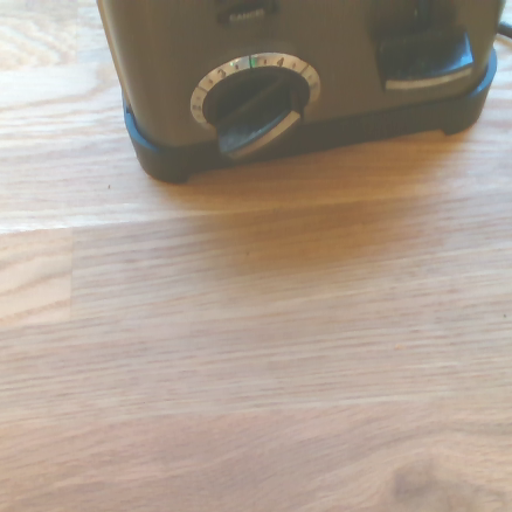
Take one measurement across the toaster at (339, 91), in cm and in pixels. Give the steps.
Actual size ≈ 16.7 cm
Edge pixels: (123, 91), (488, 91)
Apparent size = 488 - 123 = 365 px
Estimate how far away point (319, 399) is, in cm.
31.3
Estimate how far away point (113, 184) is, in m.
0.36
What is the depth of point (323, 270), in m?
0.33
